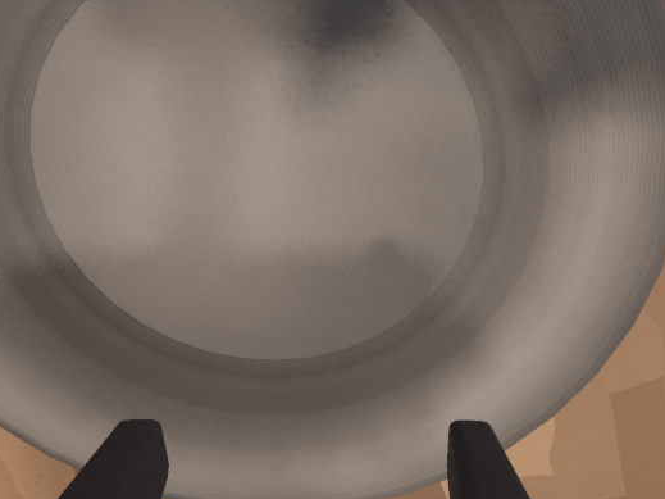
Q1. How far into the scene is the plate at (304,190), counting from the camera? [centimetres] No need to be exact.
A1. 16

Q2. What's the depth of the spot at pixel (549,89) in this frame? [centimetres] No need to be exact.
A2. 14

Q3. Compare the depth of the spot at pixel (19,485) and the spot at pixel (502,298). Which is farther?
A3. spot at pixel (19,485)

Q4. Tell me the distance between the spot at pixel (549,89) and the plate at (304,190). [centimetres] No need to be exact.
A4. 6

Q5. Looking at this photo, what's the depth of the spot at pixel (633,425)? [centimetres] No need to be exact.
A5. 20

